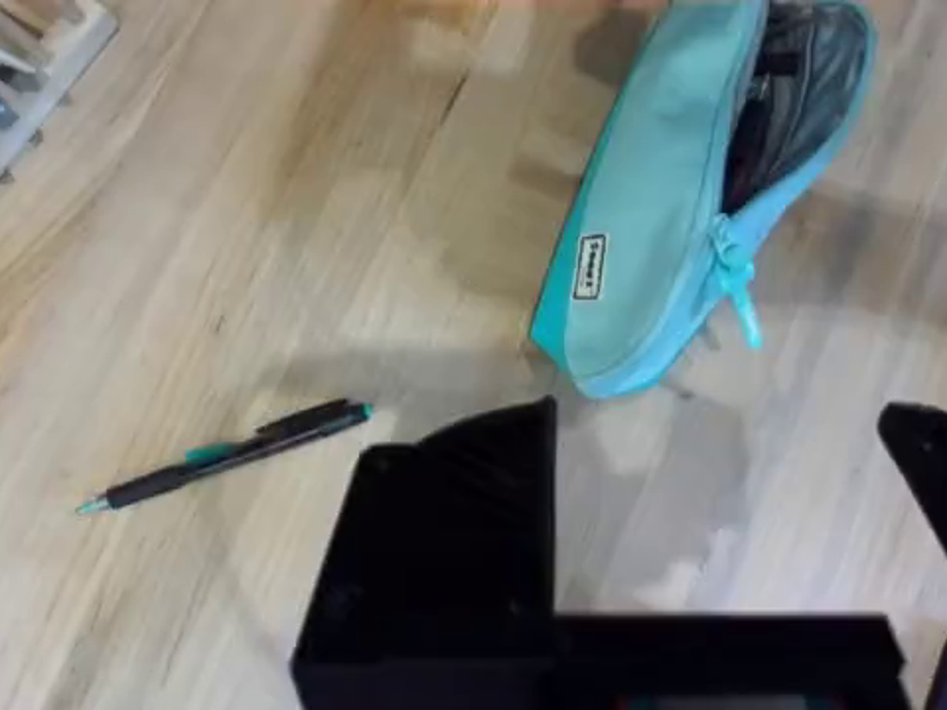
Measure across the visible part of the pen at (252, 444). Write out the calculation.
True size ≈ 14.7 cm
Endpoints: (79, 505), (368, 404)
Size in pixels = √((368 - 79)² + (505 - 404)²) = 306 px
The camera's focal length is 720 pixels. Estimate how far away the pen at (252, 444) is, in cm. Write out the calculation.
Depth = focal length · true size / size in pixels = 720 · 14.7 / 306 = 34.6 cm
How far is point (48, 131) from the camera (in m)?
0.367
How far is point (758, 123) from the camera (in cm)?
37.8
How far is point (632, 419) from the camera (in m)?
0.395
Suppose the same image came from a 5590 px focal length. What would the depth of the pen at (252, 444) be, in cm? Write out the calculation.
Depth = focal length · true size / size in pixels = 5590 · 14.7 / 306 = 268.5 cm
